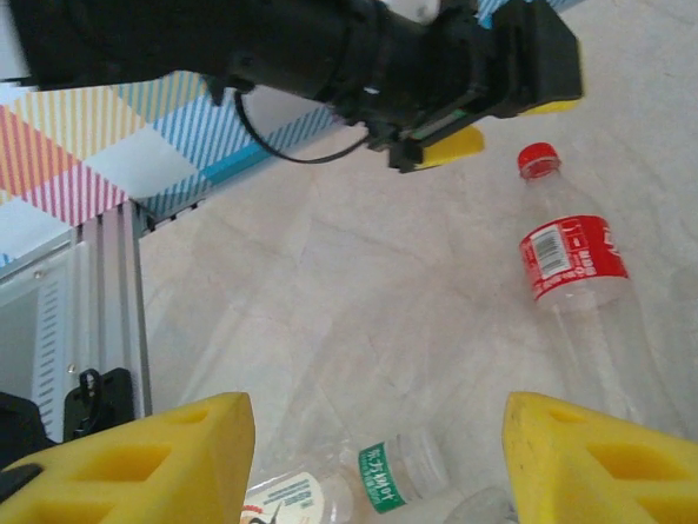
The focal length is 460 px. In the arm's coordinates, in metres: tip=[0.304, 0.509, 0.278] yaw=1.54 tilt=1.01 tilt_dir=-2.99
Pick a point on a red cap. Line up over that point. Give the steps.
Red cap: pixel (537, 159)
Where the gripper would land: (483, 482)
Offset right in the picture ≈ 0.071 m
Offset up in the picture ≈ 0.218 m
Picture right, in the arm's axes = (cos(yaw), sin(yaw)) = (cos(1.54), sin(1.54)) = (0.031, 1.000)
Picture up, in the arm's axes = (-sin(yaw), cos(yaw)) = (-1.000, 0.031)
Move = offset right × picture right + offset up × picture up = 0.071 × (0.031, 1.000) + 0.218 × (-1.000, 0.031) = (-0.216, 0.078) m
New position = tip + move = (0.304, 0.509) + (-0.216, 0.078) = (0.088, 0.587) m
Length of the move = √((-0.216)² + 0.078²) = 0.230 m
Lined up before the move (within 0.02 m)? 0.230 ≥ 0.02, so no
